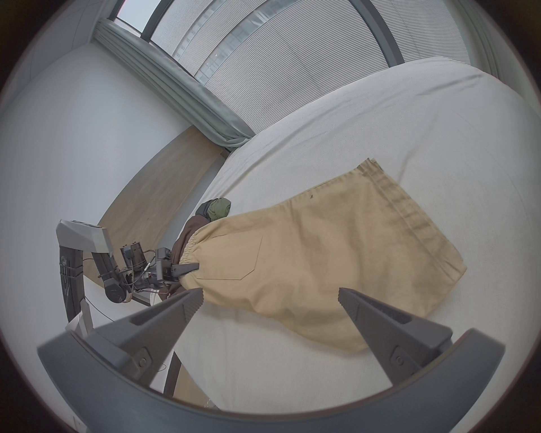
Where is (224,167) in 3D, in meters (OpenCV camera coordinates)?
(-0.357, -0.392, 1.101)

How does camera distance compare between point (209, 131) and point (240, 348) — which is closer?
point (240, 348)

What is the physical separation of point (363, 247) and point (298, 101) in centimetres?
124.3

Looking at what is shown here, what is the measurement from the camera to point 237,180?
26.57 inches

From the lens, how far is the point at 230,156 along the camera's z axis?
1.23 meters

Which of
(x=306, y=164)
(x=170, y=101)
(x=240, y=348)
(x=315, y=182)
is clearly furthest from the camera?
(x=170, y=101)

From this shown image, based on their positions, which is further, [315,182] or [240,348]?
[315,182]

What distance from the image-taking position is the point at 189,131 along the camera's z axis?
3.585ft

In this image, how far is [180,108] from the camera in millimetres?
979

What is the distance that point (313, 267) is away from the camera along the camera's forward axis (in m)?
0.20

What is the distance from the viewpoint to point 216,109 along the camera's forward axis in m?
1.01

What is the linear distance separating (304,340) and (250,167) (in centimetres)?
64.8

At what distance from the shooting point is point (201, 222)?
56.6 centimetres

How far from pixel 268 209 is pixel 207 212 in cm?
37.5

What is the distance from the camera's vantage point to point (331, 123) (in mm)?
447

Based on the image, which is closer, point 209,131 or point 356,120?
point 356,120

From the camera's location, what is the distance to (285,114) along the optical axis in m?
1.07

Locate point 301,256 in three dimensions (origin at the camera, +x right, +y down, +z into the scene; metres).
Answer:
(0.049, 0.061, 0.219)

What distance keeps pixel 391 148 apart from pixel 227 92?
133.4 cm

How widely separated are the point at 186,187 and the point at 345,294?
1.18m

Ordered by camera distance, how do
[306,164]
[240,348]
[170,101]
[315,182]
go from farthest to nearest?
[170,101], [306,164], [315,182], [240,348]

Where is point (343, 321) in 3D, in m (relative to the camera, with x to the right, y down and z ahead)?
(0.081, 0.116, 0.130)

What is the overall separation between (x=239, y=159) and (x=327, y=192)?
0.82 metres
